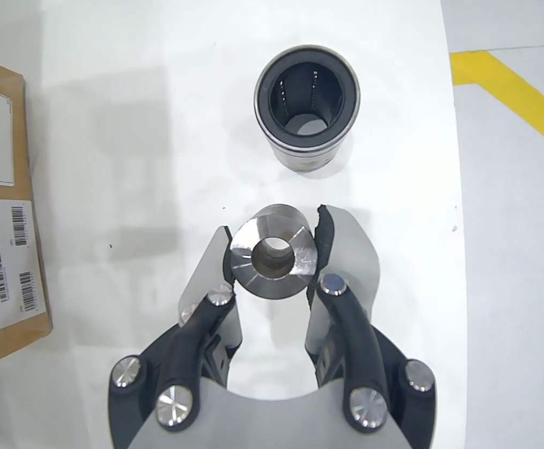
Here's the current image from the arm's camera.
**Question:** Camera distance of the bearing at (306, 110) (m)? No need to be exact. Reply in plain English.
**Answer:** The distance from the camera to the bearing at (306, 110) is 0.18 m.

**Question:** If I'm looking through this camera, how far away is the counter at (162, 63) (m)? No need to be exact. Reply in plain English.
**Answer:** The scene depth at the counter at (162, 63) is 0.20 m.

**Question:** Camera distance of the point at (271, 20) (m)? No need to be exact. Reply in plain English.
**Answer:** From where the picture was taken, the point at (271, 20) is about 0.19 m away.

